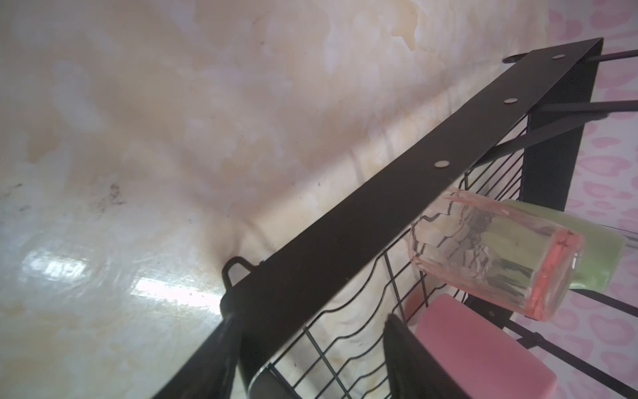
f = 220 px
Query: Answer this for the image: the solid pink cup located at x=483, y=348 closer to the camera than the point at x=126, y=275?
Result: nope
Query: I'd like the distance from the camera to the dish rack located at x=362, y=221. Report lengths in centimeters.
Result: 12 centimeters
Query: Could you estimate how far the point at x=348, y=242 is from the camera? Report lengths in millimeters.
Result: 115 millimeters
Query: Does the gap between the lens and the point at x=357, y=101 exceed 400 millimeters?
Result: nope
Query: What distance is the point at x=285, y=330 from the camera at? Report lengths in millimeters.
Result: 90 millimeters
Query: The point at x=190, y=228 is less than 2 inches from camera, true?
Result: nope
